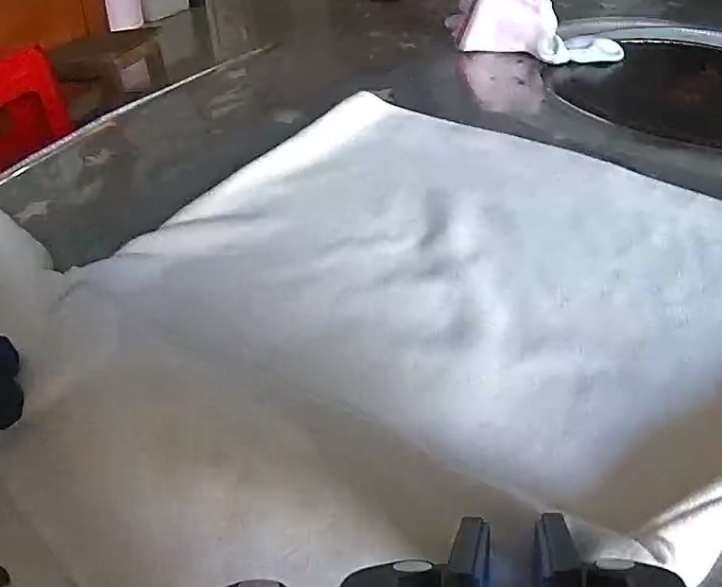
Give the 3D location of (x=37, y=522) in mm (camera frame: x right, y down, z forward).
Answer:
(-98, 63, 184)

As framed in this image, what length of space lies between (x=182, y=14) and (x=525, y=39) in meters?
3.82

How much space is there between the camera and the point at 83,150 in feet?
1.45

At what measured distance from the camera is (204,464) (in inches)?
7.76

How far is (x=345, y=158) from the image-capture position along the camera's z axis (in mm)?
350

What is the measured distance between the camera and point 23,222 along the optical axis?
369 millimetres

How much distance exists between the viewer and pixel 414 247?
27.7 cm

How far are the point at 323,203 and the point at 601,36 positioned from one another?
0.34m

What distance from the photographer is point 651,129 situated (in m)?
0.37

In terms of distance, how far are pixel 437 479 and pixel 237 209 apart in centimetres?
18.2

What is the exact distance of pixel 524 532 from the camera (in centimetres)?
14.6

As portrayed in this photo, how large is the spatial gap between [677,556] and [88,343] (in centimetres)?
20.5

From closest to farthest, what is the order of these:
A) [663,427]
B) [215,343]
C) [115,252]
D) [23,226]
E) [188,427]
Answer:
[663,427], [188,427], [215,343], [115,252], [23,226]

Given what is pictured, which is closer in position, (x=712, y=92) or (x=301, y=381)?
(x=301, y=381)

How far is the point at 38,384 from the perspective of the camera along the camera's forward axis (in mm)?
233

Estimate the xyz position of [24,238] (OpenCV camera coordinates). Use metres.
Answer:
(-0.172, -0.031, 0.327)

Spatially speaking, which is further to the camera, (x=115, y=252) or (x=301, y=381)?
(x=115, y=252)
